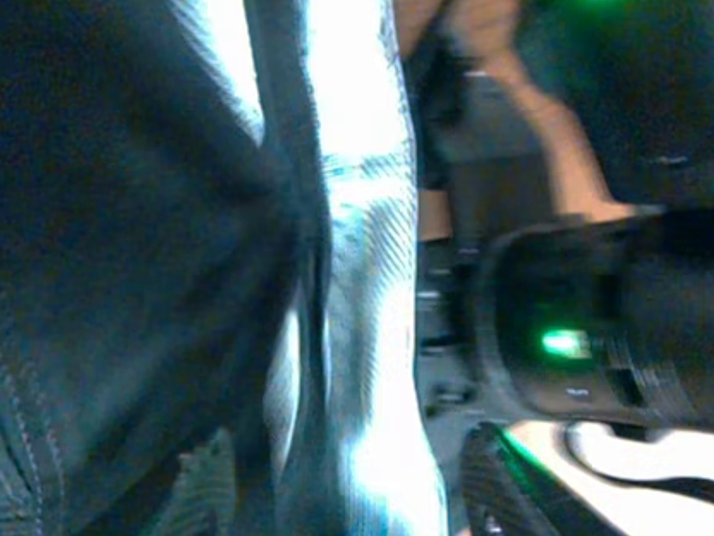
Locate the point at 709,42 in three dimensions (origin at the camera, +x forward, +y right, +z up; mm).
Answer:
(82, 52, 33)

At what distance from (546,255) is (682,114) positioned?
2.31 inches

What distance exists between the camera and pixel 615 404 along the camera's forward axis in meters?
0.131

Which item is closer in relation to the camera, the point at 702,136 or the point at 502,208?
the point at 702,136

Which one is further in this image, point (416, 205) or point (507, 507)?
point (416, 205)

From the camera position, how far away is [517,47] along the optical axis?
354mm

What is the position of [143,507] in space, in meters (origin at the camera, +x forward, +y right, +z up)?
(0.065, -0.025, -0.028)

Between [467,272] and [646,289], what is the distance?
56mm

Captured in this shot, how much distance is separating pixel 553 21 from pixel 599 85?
1.4 centimetres

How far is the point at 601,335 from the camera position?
0.126 metres

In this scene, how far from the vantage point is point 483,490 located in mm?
84

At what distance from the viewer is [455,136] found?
17.5 centimetres

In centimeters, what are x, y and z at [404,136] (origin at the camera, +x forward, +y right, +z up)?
(17.8, 1.5, 4.2)

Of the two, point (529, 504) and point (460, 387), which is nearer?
point (529, 504)

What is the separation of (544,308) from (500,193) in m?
0.049

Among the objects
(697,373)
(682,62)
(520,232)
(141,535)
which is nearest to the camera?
(141,535)

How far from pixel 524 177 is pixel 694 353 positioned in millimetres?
84

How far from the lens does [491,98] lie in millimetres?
187

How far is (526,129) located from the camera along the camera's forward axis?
0.611 ft

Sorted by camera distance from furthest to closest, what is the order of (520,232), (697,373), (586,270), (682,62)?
(520,232) > (586,270) > (697,373) > (682,62)

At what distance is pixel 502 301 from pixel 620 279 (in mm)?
35

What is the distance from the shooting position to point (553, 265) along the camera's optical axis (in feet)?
0.460

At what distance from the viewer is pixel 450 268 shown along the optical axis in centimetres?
17.2
